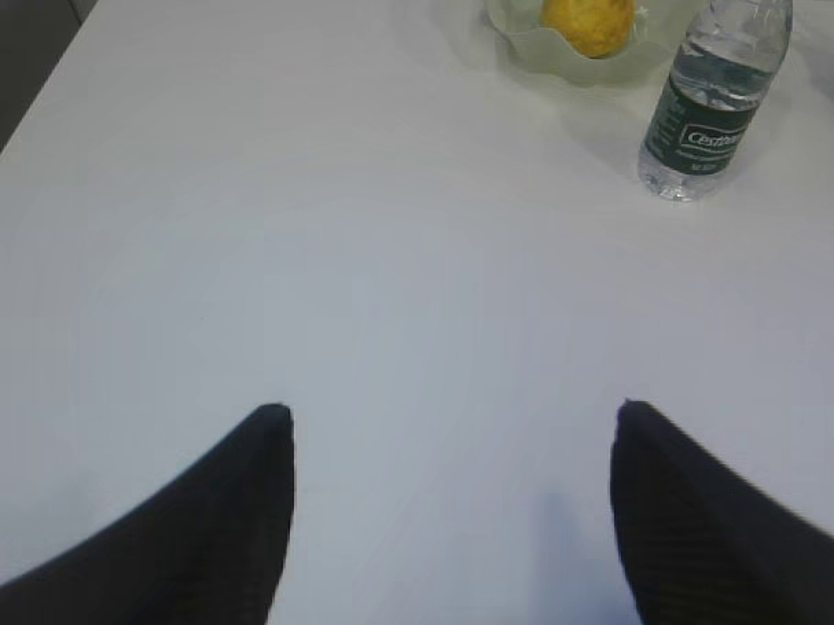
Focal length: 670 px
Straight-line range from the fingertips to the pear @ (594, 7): 43.4 centimetres.
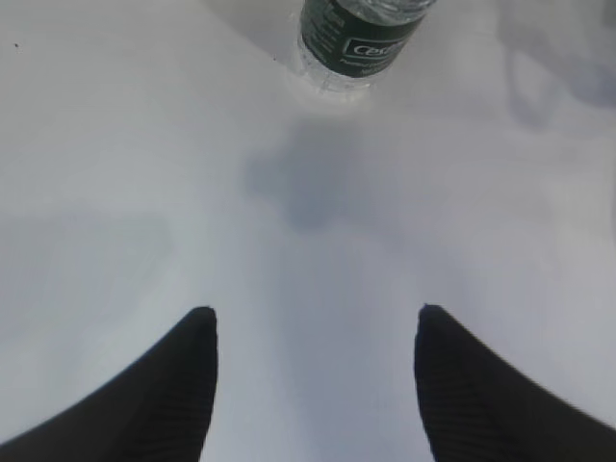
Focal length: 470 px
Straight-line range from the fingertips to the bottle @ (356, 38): 13.1 centimetres.
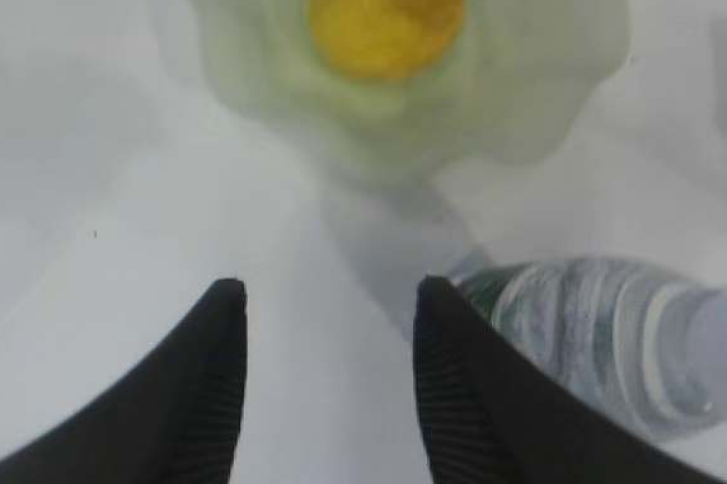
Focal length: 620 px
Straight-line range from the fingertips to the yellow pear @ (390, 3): 18.1 centimetres.
